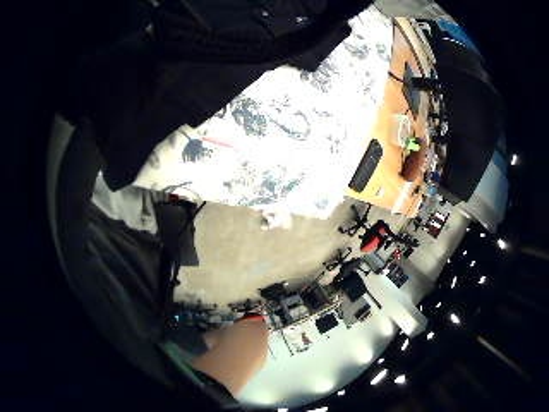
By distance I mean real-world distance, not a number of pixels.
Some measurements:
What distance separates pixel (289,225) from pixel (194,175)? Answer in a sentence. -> The estimated distance from pixel (194,175) to pixel (289,225) is 1.4 meters.
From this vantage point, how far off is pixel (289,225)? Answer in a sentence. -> The estimated depth of pixel (289,225) from the camera is 1.4 meters.
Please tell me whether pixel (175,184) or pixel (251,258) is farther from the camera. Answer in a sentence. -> Out of pixel (175,184) and pixel (251,258), the one further from the camera is pixel (251,258).
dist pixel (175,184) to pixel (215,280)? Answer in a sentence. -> The distance of pixel (175,184) from pixel (215,280) is about 2.1 meters.
